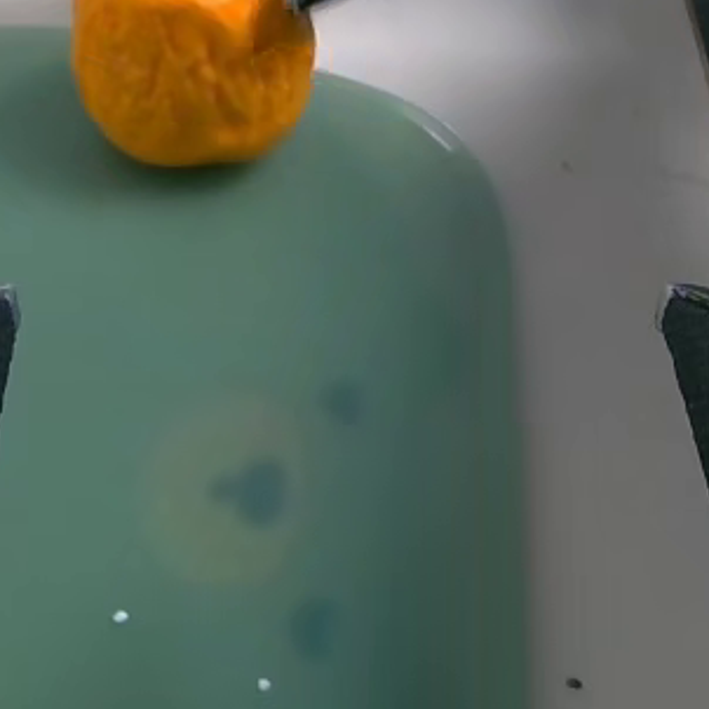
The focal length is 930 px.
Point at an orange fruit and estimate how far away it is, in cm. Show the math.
Position in the image: (193, 59)
Edge pixels: (73, 43), (313, 43)
Apparent size = 313 - 73 = 240 px
Real size ~ 6.3 cm
Depth = focal length * real size / apparent size = 930 * 6.3 / 240 = 24.4 cm
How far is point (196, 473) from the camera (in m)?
0.191
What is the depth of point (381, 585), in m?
0.176
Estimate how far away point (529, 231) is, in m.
0.257
